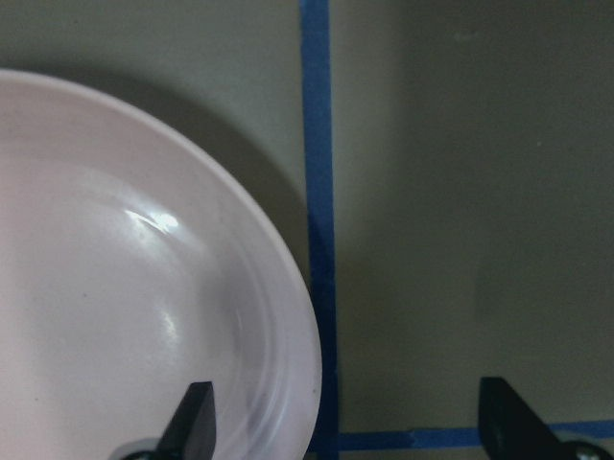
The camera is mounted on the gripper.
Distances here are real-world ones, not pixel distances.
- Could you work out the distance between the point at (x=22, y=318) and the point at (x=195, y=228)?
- about 0.080m
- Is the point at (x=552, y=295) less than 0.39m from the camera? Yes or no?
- yes
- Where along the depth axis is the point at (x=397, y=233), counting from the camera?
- about 0.165m
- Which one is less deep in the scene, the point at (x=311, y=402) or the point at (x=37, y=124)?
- the point at (x=37, y=124)
